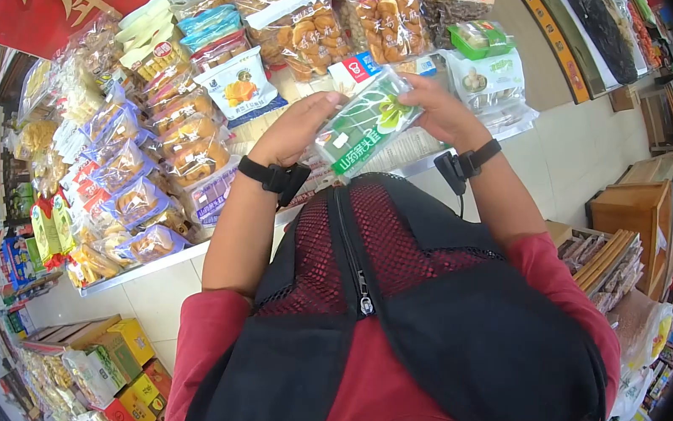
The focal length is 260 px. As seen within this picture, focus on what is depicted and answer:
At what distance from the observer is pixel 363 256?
243 millimetres

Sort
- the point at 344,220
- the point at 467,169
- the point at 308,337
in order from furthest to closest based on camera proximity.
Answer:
1. the point at 467,169
2. the point at 344,220
3. the point at 308,337

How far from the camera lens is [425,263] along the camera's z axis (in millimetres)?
217

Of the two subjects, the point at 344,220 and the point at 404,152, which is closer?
the point at 344,220

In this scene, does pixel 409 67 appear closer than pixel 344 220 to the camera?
No

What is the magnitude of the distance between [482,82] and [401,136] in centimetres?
23.4

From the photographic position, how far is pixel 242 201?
0.314m

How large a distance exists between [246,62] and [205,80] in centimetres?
9.7

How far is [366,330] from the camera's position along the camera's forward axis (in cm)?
18.7

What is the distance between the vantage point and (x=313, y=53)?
18.69 inches

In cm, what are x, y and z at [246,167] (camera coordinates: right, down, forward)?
(-11.8, -5.7, 32.5)

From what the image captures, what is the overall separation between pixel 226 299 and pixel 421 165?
478 millimetres

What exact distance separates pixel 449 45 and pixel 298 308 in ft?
2.051

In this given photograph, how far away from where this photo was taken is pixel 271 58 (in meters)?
0.510

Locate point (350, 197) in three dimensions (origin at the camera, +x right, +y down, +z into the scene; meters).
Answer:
(0.018, -0.016, 0.324)

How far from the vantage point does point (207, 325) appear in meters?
0.243

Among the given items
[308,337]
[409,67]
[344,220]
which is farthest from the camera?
[409,67]

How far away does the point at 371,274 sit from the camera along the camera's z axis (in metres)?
0.223

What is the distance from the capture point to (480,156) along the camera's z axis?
1.051 feet

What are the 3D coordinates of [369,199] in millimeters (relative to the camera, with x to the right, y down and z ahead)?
(40, -14, 313)

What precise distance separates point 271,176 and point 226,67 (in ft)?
1.017

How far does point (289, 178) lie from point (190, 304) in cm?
22.6

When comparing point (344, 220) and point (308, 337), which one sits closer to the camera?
point (308, 337)
